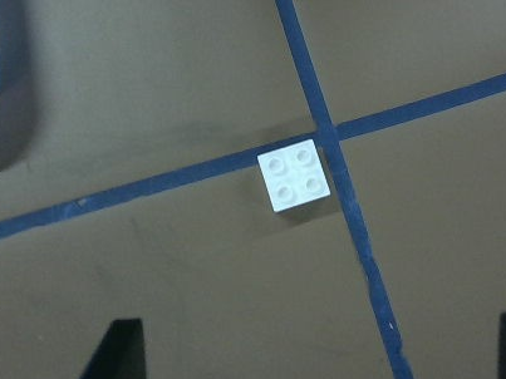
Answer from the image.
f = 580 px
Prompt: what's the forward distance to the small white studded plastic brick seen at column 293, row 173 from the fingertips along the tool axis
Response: 15.4 centimeters or so.

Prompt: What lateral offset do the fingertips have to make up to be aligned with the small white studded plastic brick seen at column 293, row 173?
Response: Estimate: 0.3 centimeters left.

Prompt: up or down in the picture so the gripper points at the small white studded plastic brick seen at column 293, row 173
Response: Go up to aim at the small white studded plastic brick seen at column 293, row 173.

